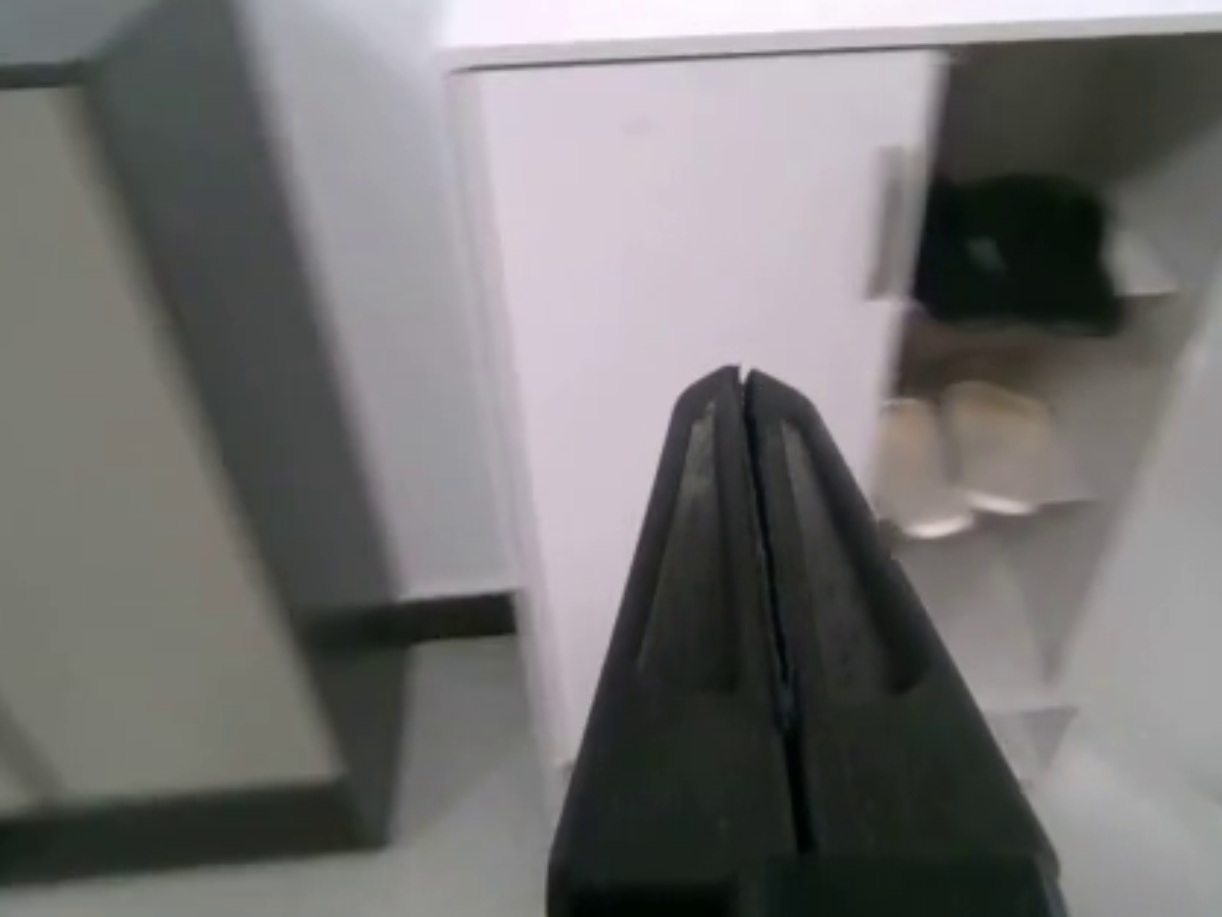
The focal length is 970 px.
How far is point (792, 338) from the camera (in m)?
0.554
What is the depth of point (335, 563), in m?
0.797
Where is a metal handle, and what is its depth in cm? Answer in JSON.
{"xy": [898, 165], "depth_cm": 49.0}
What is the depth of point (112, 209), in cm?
46.6
